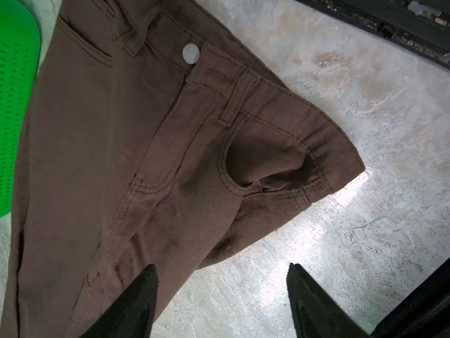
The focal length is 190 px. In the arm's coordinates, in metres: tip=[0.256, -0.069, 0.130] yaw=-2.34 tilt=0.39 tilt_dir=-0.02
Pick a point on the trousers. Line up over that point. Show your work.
Trousers: at (173, 157)
Going straight down, the gripper lands at: (248, 198)
Offset right in the picture ≈ -0.078 m
Offset up in the picture ≈ 0.039 m
Picture right, in the arm's axes = (cos(yaw), sin(yaw)) = (cos(-2.34), sin(-2.34)) = (-0.696, -0.718)
Picture up, in the arm's axes = (-sin(yaw), cos(yaw)) = (0.718, -0.696)
Move = offset right × picture right + offset up × picture up = -0.078 × (-0.696, -0.718) + 0.039 × (0.718, -0.696) = (0.082, 0.029) m
New position = tip + move = (0.256, -0.069) + (0.082, 0.029) = (0.338, -0.040) m
Length of the move = √(0.082² + 0.029²) = 0.087 m
Lined up already (within 0.02 m)? 0.087 ≥ 0.02, so no
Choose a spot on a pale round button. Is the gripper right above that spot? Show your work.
Pale round button: at (190, 51)
Going straight down, the gripper lands at: (248, 198)
Offset right in the picture ≈ -0.056 m
Offset up in the picture ≈ 0.136 m
Picture right, in the arm's axes = (cos(yaw), sin(yaw)) = (cos(-2.34), sin(-2.34)) = (-0.696, -0.718)
Picture up, in the arm's axes = (-sin(yaw), cos(yaw)) = (0.718, -0.696)
Move = offset right × picture right + offset up × picture up = -0.056 × (-0.696, -0.718) + 0.136 × (0.718, -0.696) = (0.137, -0.054) m
New position = tip + move = (0.256, -0.069) + (0.137, -0.054) = (0.393, -0.123) m
Length of the move = √(0.137² + (-0.054)²) = 0.147 m
Lined up (within 0.02 m)? 0.147 ≥ 0.02, so no
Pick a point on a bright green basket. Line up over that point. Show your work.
Bright green basket: at (12, 31)
Going straight down, the gripper lands at: (248, 198)
Offset right in the picture ≈ -0.262 m
Offset up in the picture ≈ 0.168 m
Picture right, in the arm's axes = (cos(yaw), sin(yaw)) = (cos(-2.34), sin(-2.34)) = (-0.696, -0.718)
Picture up, in the arm's axes = (-sin(yaw), cos(yaw)) = (0.718, -0.696)
Move = offset right × picture right + offset up × picture up = -0.262 × (-0.696, -0.718) + 0.168 × (0.718, -0.696) = (0.303, 0.071) m
New position = tip + move = (0.256, -0.069) + (0.303, 0.071) = (0.559, 0.002) m
Length of the move = √(0.303² + 0.071²) = 0.311 m
Lined up already (within 0.02 m)? 0.311 ≥ 0.02, so no
